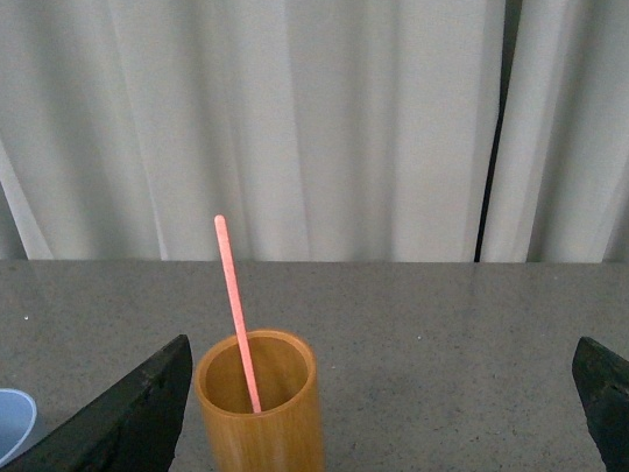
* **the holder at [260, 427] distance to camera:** 27.1 cm
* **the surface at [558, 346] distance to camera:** 48.7 cm
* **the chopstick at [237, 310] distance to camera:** 31.6 cm
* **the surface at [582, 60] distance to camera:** 53.5 cm
